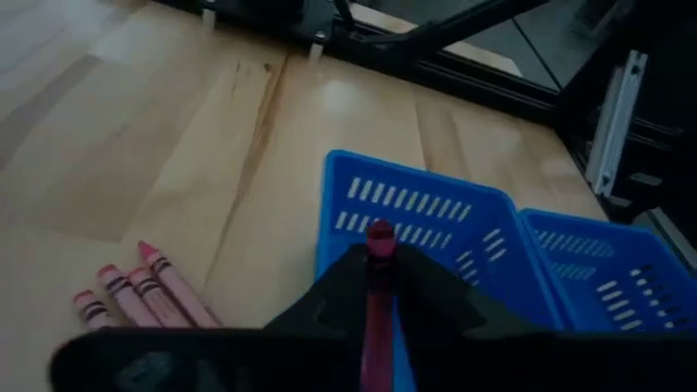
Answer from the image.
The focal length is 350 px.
Need depth of the dark red crayon located at 377,299 from the camera. Give it in inches.
3.8 inches
Which is farther away in this picture, the spot at pixel 114,46 or the spot at pixel 574,85?
the spot at pixel 574,85
Estimate how far from the lens the spot at pixel 44,78 is. Give it in inches.
9.2 inches
